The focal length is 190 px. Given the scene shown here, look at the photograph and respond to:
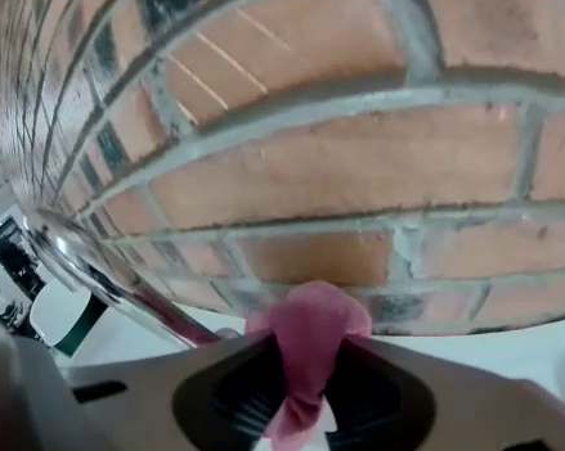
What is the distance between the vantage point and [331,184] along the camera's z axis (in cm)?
9.1

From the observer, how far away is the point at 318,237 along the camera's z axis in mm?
114

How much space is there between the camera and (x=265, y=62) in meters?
0.068

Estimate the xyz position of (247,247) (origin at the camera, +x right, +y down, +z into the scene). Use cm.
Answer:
(-2.6, 1.6, 14.2)

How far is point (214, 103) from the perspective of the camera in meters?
0.086

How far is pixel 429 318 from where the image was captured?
0.127m

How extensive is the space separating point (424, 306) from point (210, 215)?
0.176 m

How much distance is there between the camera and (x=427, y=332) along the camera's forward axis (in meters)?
0.140

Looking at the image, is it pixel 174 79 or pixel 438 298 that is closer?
pixel 174 79

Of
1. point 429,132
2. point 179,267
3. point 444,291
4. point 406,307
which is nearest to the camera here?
point 429,132

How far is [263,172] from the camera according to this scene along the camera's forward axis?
101 mm

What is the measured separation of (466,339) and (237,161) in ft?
0.822

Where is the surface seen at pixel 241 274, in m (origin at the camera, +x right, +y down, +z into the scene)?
(-0.037, 0.043, 0.169)

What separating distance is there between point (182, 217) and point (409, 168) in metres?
0.156

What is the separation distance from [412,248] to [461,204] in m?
0.037

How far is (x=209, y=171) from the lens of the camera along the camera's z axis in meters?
0.112

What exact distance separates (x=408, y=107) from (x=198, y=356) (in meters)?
0.126

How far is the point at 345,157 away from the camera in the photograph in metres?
0.081

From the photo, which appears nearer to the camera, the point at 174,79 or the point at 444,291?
the point at 174,79

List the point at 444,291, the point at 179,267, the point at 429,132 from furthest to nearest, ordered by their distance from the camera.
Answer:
the point at 179,267
the point at 444,291
the point at 429,132

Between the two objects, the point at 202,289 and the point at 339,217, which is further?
the point at 202,289

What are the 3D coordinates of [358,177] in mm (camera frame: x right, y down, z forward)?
(35, -23, 84)

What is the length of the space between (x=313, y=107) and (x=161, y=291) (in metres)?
0.348
